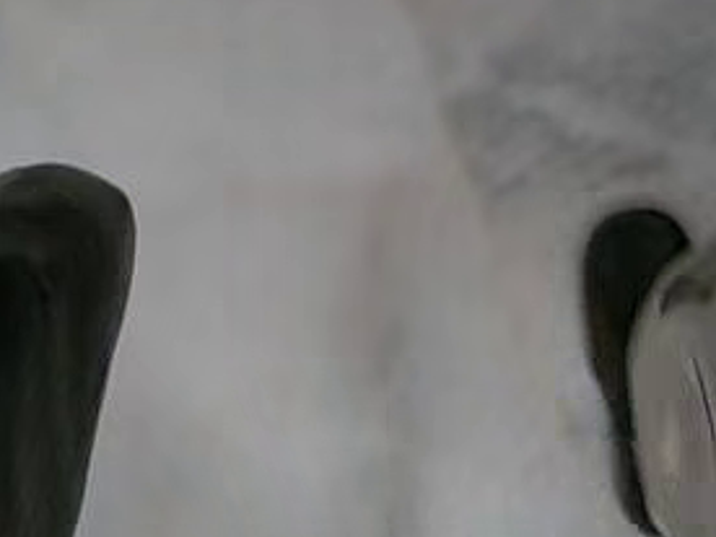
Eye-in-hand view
Q: For this image, determine the depth of the point at 543,9. I need it in inches.
A: About 23.4 inches.
Q: How far does the point at 460,138 lie from the point of view of this shot in inches?
A: About 24.2 inches.
Q: Give me the range from the camera to the point at 418,40. I need it in inches.
A: About 24.0 inches.
Q: Judge whether the point at 421,175 lies more than 10 inches away from the camera.
A: Yes.
Q: Depth estimate for the point at 470,496, please. I need it in inches.
A: About 25.5 inches.
Q: How far back from the lens is the point at 9,182 in inches?
A: About 3.8 inches.
